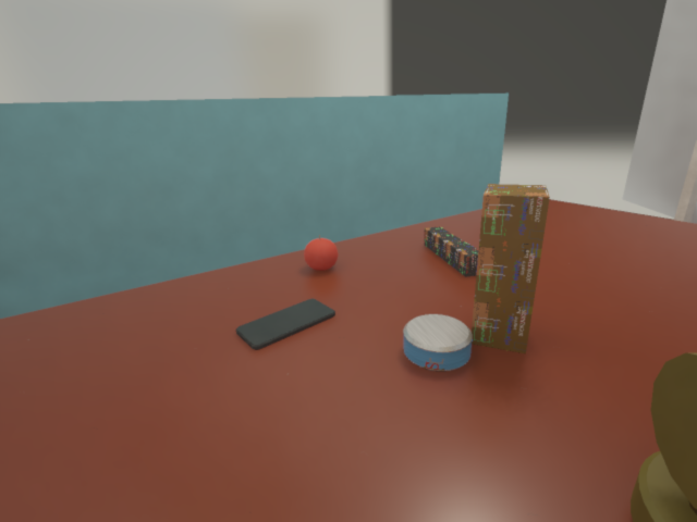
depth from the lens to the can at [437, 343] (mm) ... 444
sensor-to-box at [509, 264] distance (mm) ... 441
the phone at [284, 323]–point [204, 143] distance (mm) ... 528
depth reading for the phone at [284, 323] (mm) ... 555
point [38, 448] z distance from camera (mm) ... 367
